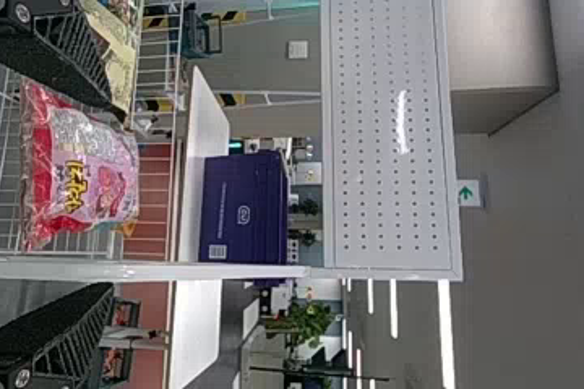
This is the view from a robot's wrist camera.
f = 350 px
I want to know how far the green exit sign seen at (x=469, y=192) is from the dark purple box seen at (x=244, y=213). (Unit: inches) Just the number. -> 94.8
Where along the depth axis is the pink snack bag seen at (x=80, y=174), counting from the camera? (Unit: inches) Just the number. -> 15.8
